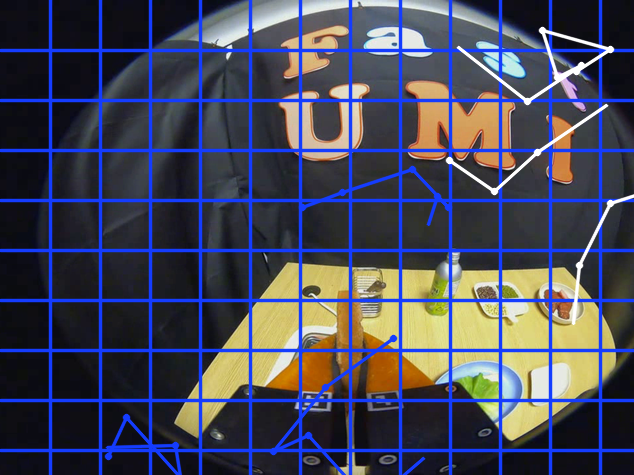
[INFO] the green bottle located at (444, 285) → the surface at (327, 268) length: 0.399 metres
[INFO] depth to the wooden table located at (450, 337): 0.364 metres
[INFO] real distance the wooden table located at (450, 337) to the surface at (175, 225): 0.887 metres
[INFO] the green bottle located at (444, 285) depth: 0.399 metres
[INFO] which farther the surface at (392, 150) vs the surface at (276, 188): The surface at (276, 188)
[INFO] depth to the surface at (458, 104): 0.417 metres
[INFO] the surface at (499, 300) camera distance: 0.407 metres
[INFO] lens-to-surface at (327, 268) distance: 0.720 metres
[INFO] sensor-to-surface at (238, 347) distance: 0.414 metres
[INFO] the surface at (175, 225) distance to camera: 0.634 metres
